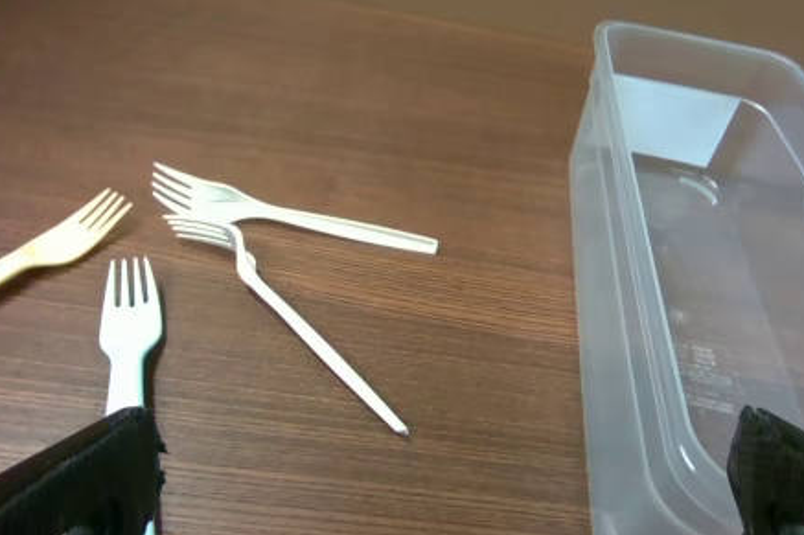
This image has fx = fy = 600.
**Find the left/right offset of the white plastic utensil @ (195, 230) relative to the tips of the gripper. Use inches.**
Close to 5.4 in left.

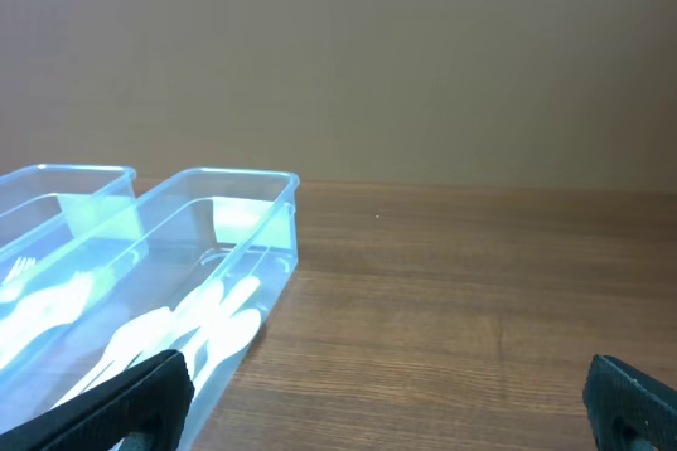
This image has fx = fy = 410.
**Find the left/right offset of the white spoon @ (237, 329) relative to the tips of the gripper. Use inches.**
Close to 5.1 in left.

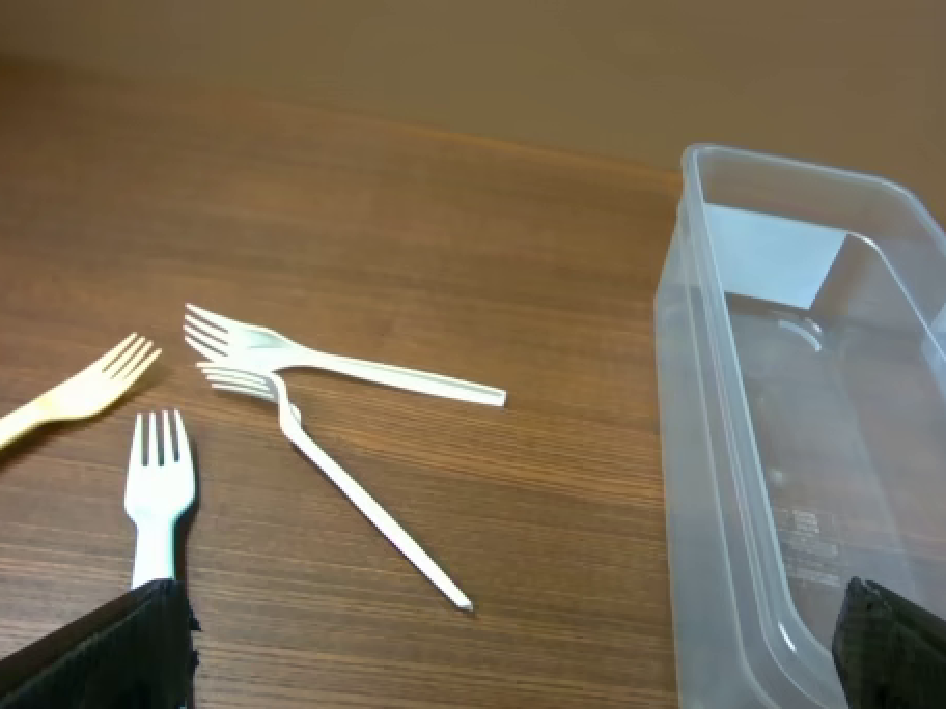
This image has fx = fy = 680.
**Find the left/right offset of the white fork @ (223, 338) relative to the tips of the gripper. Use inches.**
Close to 6.0 in left.

